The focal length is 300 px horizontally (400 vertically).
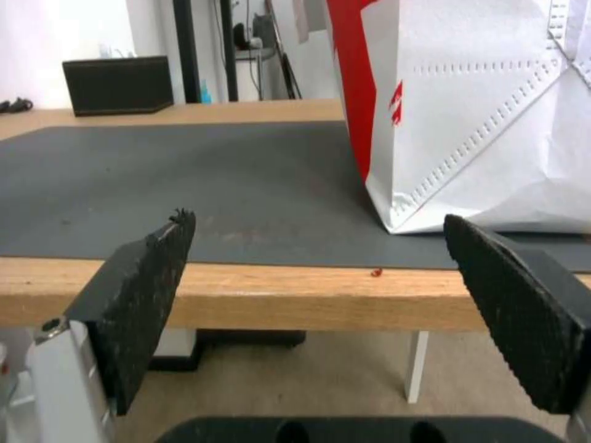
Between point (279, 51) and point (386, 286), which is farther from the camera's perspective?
point (279, 51)

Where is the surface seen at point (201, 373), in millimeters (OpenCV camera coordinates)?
(-369, 442, 1162)

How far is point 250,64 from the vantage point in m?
1.843

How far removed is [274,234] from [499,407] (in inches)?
44.28

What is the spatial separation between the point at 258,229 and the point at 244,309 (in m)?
0.070

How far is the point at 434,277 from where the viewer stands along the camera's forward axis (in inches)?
8.57

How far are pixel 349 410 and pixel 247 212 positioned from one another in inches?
35.68

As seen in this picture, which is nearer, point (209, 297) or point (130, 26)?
point (209, 297)

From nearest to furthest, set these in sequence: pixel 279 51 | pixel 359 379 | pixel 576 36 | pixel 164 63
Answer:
pixel 576 36 → pixel 164 63 → pixel 359 379 → pixel 279 51

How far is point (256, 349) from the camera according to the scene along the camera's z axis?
1.239 metres

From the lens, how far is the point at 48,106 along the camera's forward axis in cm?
85.5

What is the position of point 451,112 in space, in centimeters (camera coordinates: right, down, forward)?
(11.2, -5.9, 21.4)

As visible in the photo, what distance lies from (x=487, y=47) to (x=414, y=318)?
0.148 meters

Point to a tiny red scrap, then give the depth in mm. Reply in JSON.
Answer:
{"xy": [376, 272], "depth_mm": 225}

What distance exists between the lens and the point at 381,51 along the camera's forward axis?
0.707ft

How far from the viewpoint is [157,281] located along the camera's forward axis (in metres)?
0.097

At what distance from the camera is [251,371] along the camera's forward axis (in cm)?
115.9

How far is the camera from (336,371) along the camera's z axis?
1.147 metres
